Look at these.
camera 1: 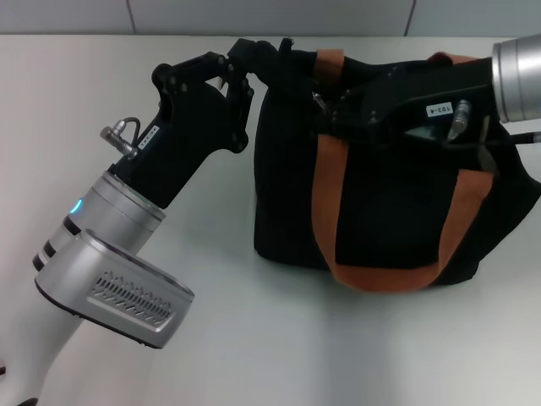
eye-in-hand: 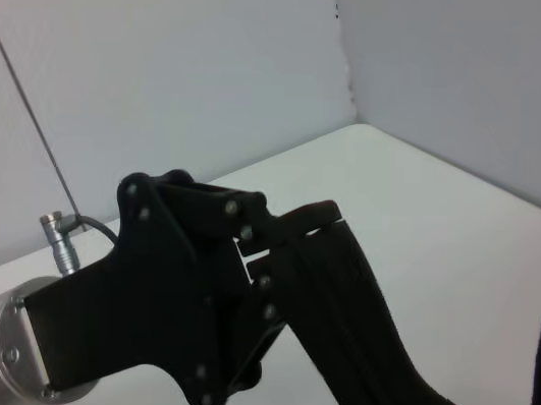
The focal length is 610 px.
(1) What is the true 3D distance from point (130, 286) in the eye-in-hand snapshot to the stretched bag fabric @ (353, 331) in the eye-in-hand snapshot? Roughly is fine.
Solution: Somewhere around 8 centimeters.
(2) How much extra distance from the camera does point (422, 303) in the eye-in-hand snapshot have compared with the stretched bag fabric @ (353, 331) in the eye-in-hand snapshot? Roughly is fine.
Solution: Just about 34 centimeters.
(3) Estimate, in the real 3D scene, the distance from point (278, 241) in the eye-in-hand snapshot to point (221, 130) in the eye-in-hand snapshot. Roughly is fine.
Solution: Roughly 63 centimeters.
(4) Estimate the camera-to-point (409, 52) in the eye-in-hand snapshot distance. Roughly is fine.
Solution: About 69 centimeters from the camera.
